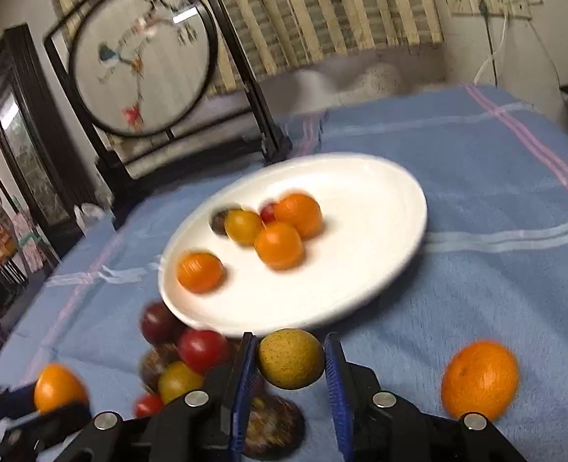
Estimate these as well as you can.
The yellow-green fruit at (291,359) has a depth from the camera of 107 mm.
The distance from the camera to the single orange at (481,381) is 104 mm.
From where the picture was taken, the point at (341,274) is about 237 mm away.
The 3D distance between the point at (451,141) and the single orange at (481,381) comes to 357 mm.
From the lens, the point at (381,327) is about 190 mm away.
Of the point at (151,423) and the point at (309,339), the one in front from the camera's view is the point at (151,423).
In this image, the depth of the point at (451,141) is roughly 367 mm.
